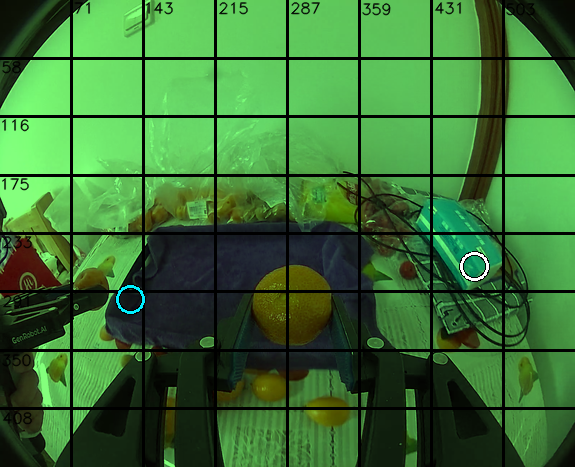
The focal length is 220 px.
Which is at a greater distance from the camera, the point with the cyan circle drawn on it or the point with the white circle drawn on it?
the point with the cyan circle drawn on it

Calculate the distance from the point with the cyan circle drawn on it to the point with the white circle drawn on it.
499 mm

